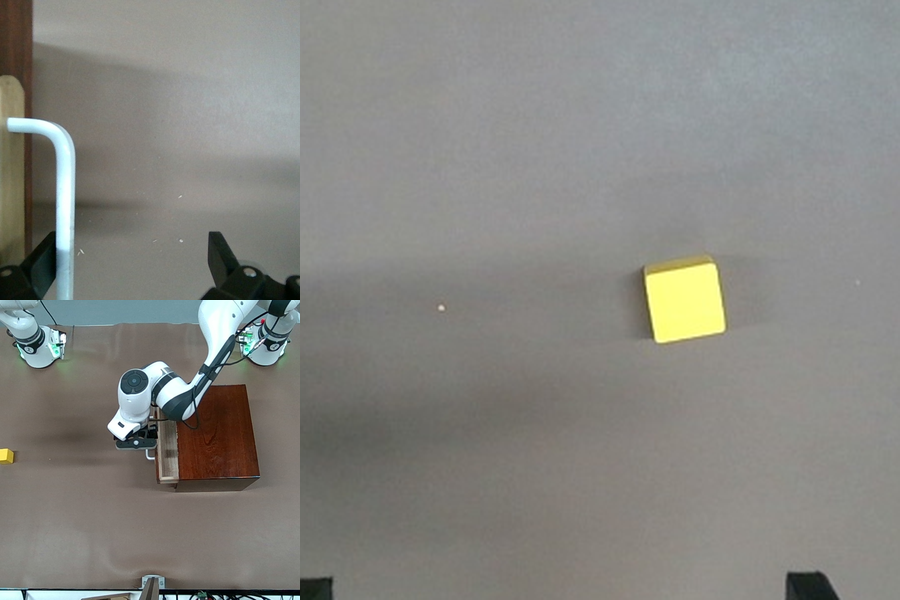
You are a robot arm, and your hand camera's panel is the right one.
Query: Can you estimate how wide the block at (683, 301) actually is (inches)? Tell me briefly.
Result: Edge to edge, the block at (683, 301) spans 2.1 inches.
Query: Work out how far the block at (683, 301) is from the camera's viewpoint. In inches, please. Tell me briefly.
Result: The camera sees the block at (683, 301) at a depth of 20.9 inches.
